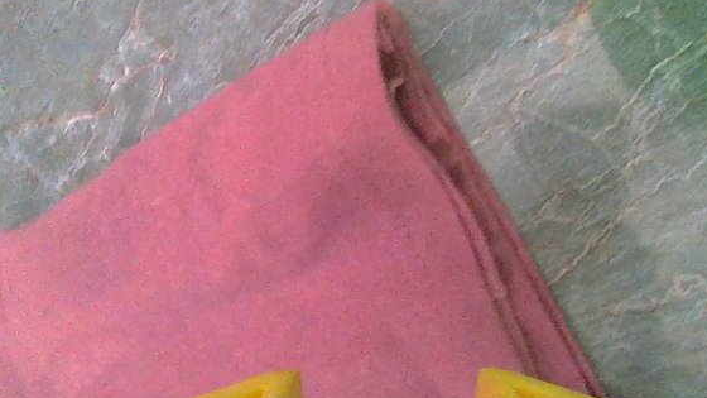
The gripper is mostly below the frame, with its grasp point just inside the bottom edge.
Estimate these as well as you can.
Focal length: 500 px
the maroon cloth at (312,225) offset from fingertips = 20 mm left, 9 mm up and 49 mm forward
